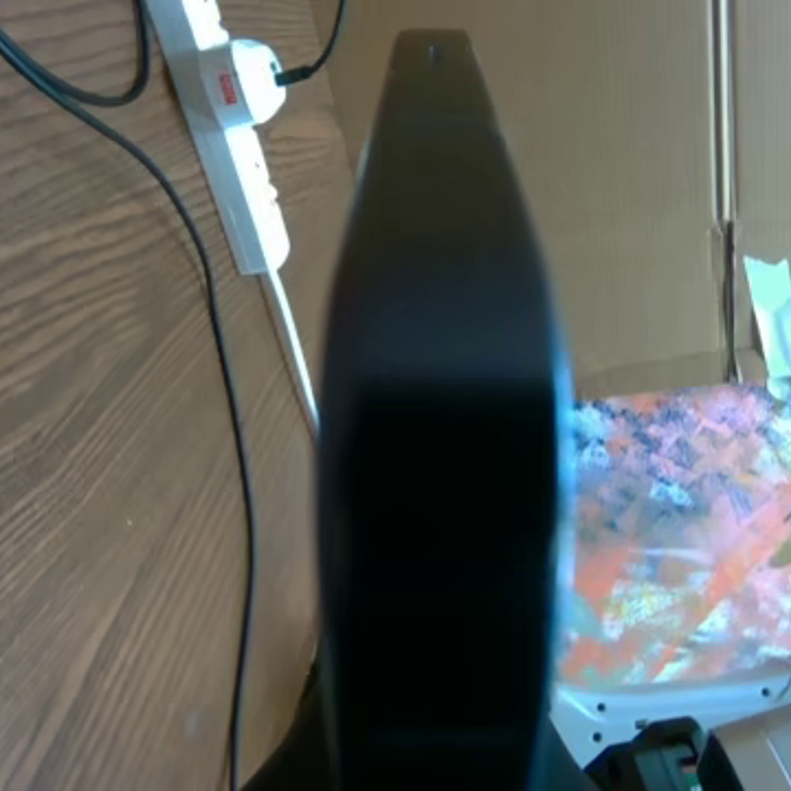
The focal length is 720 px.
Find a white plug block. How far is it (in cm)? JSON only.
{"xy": [223, 69], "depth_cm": 43.6}
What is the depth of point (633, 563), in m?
1.12
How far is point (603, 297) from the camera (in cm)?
92.1
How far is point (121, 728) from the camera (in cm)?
32.7
